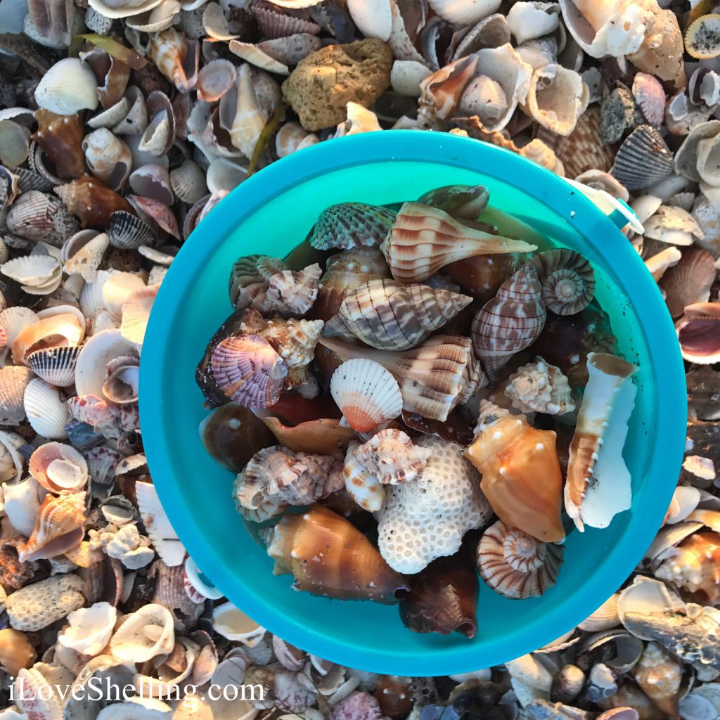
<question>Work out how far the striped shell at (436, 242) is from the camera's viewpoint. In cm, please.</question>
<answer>40 centimetres</answer>
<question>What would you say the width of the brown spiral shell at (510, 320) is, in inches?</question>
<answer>1 inch</answer>
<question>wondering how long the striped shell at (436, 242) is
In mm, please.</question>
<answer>59 millimetres</answer>
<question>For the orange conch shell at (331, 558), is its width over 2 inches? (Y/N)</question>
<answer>N</answer>
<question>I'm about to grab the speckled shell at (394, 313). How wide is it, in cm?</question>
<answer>3 centimetres</answer>
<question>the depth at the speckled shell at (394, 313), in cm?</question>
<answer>40 centimetres</answer>
